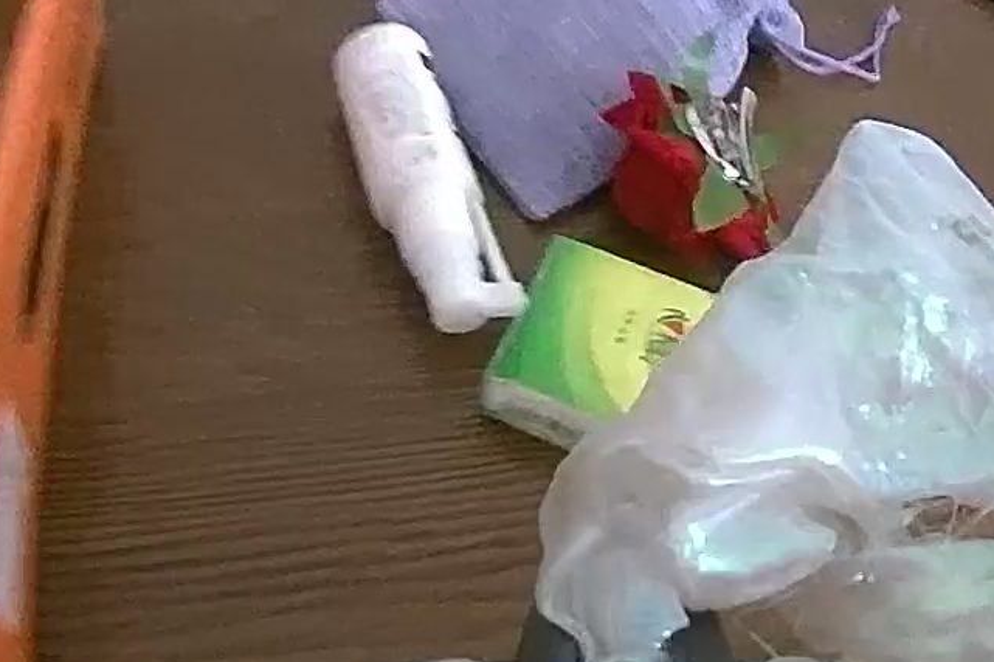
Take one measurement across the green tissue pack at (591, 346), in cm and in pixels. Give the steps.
Physical span: about 5.2 cm
Endpoints: (544, 440), (635, 262)
Apparent span = sqrt((635 - 544)^2 + (440 - 262)^2) = 200 px
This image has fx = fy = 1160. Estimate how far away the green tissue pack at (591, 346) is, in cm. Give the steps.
Depth = focal length * physical span / apparent span = 1160 * 5.2 / 200 = 30.2 cm
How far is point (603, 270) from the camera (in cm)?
29.7
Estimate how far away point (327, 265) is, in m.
0.305
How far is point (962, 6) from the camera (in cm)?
44.2
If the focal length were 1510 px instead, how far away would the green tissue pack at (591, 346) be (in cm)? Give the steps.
Depth = focal length * physical span / apparent span = 1510 * 5.2 / 200 = 39.3 cm
